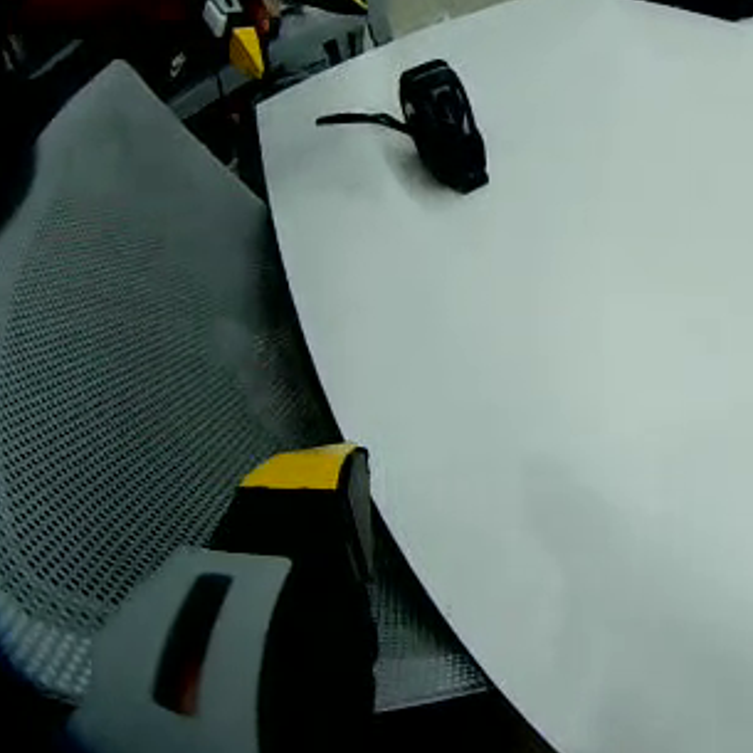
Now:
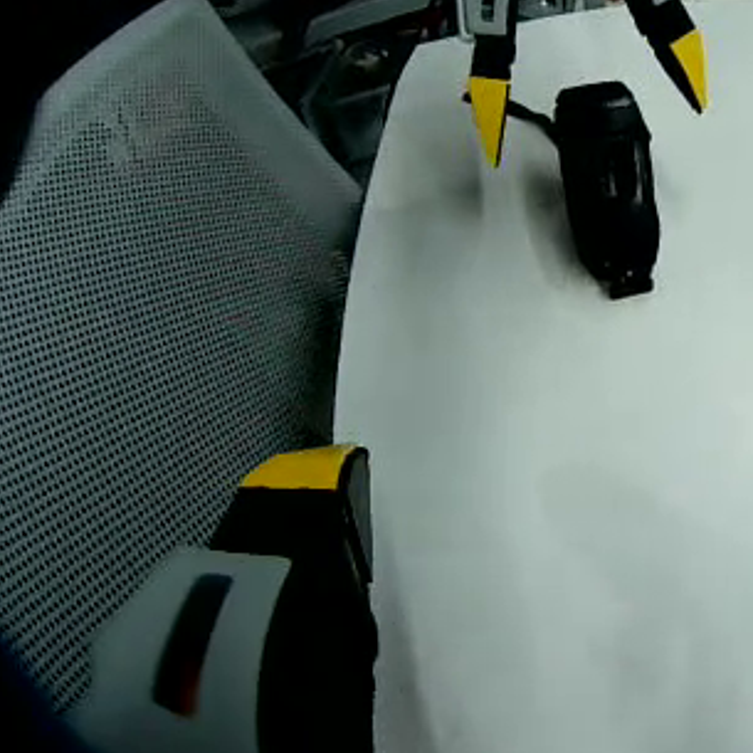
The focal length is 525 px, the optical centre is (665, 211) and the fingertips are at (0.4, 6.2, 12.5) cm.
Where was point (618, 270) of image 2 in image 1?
[465, 174]
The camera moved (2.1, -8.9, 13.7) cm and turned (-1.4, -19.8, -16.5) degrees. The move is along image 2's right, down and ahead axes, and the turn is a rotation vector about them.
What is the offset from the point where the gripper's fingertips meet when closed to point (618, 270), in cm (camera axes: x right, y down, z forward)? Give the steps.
Same point in image 1: (465, 174)
Lens distortion: small
With the camera's turn undone = (465, 174) rotated by (1.4, 19.8, 16.5) degrees = (672, 137)
Parallax in y = 137 - 270 = -133 px
Pixels from centre = 137 - 211 = -74 px
Depth = (focal length · move down - pixels from centre · move ahead) / parallax = (525 · (-8.9) - (-74) · 13.7) / (-133) = (-4672.5 - (-1013.8)) / (-133) = -3658.7 / (-133) = 27.5 cm
Right of the camera = (x - centre x) · depth / focal length = (618 - 665) · 27.5 / 525 = -2.5 cm
Down from the camera = (y - centre y) · depth / focal length = (270 - 211) · 27.5 / 525 = 3.1 cm
From the fingertips = (right, down, depth) - fingertips = (-2.5, 3.1, 27.5) - (0.4, 6.2, 12.5) = (-2.9, -3.1, 15.0) cm
Would closing now pinch that exact spot? no
